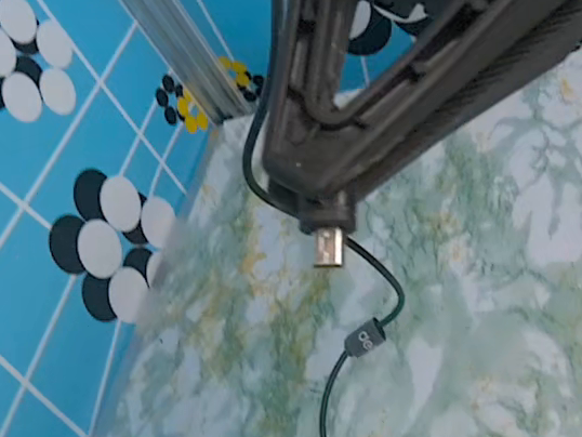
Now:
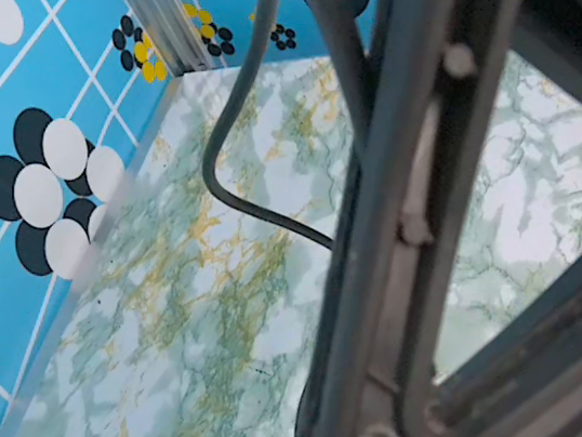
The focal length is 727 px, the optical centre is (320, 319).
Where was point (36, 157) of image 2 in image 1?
[95, 213]
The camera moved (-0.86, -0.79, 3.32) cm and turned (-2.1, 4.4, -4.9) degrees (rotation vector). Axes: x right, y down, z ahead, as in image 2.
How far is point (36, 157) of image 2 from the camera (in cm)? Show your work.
In image 1: (95, 213)
Lens distortion: small, but non-square pixels can throw off triangulation
Depth ≈ 68.4 cm
